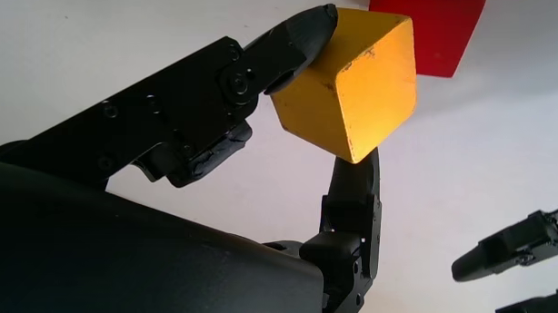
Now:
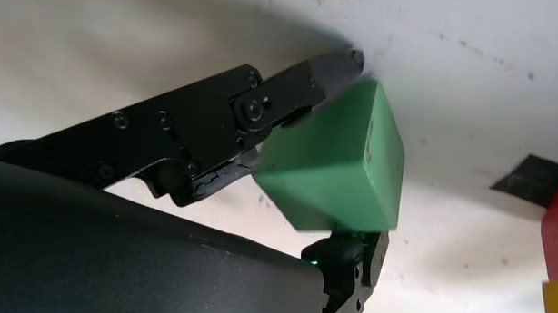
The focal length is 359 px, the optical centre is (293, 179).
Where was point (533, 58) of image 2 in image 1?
out of view
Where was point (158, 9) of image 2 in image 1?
out of view
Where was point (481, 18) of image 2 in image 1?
out of view
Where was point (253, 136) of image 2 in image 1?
on the gripper
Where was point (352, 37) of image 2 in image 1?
out of view
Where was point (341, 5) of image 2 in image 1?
out of view
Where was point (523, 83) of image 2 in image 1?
out of view
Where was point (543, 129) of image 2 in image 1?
out of view
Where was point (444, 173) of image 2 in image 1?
out of view
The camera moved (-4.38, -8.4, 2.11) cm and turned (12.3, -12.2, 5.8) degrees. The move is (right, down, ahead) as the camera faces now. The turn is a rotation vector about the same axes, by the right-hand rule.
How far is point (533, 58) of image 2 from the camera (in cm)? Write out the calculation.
Match in image 1: out of view, so can't triangulate
Depth ≈ 12.7 cm
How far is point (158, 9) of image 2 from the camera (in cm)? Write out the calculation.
Match in image 1: out of view, so can't triangulate
Depth ≈ 15.3 cm
